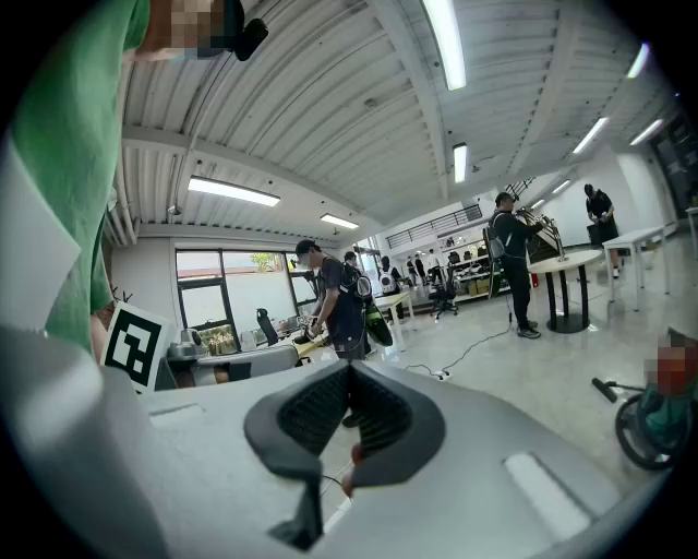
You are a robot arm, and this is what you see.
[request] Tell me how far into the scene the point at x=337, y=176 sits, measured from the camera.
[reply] Around 2.437 m.
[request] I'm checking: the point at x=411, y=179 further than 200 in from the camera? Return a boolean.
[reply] False
